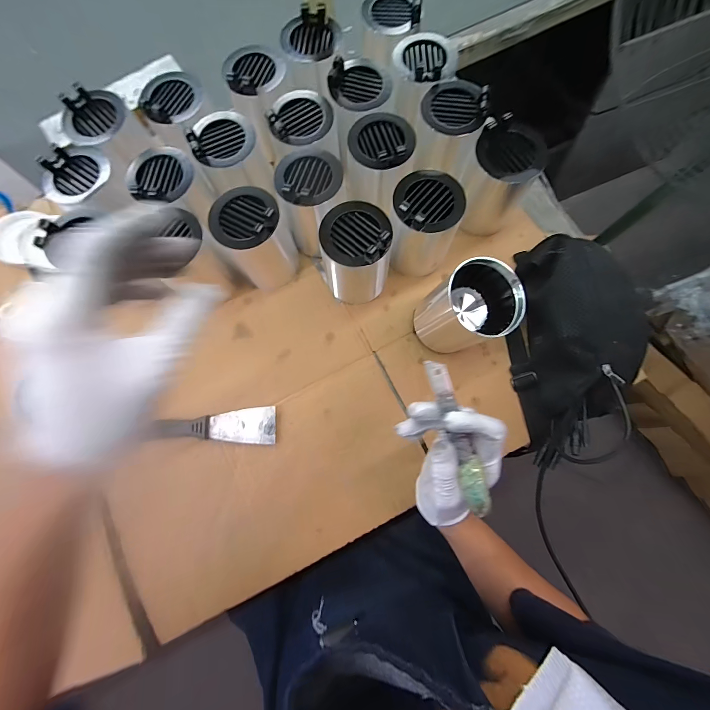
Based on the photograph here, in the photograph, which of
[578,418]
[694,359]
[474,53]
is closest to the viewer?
[578,418]

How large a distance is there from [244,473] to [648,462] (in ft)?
4.87

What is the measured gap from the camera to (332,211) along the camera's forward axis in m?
0.37

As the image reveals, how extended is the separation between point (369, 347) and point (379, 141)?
0.871ft

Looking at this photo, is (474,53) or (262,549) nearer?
(262,549)

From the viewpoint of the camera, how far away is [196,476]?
42.1 cm

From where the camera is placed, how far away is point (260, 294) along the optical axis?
0.47m

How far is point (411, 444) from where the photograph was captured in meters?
0.42

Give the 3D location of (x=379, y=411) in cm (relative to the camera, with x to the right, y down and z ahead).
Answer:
(3.3, 7.7, 42.8)

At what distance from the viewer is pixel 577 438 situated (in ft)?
1.26

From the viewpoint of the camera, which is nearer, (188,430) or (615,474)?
(188,430)

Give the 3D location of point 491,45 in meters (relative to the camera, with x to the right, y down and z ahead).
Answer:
(0.288, -0.654, 0.658)

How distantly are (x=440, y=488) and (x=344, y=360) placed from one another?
0.22 metres

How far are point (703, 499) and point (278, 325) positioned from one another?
64.51 inches

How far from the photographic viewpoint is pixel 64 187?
40.0 cm

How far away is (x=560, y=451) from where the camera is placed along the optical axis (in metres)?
0.39

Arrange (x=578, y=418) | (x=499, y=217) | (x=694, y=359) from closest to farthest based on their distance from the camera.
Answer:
(x=578, y=418) < (x=499, y=217) < (x=694, y=359)

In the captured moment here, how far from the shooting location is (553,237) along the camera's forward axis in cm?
39.4

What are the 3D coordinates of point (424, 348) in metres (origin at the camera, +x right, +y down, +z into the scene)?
(0.099, -0.009, 0.445)

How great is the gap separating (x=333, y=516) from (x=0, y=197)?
772 millimetres

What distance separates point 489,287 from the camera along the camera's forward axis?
379mm

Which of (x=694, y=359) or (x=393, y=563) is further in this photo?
(x=694, y=359)

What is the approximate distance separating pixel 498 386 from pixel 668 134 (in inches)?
51.64
